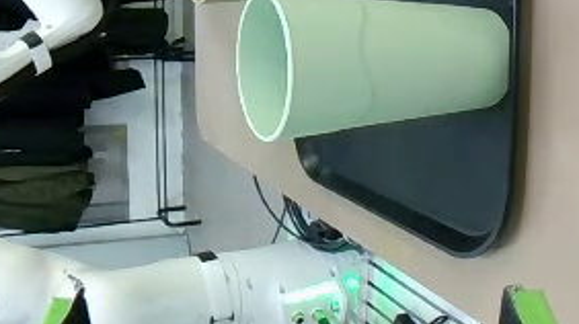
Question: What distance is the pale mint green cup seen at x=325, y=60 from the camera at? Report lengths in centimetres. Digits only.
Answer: 39.2

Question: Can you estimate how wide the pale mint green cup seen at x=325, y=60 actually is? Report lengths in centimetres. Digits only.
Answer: 7.0

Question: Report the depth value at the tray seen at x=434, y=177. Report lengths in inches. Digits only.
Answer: 21.6

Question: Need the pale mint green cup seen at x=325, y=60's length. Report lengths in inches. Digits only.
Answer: 6.7

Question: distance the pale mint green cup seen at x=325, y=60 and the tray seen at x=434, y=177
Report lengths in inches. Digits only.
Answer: 7.8

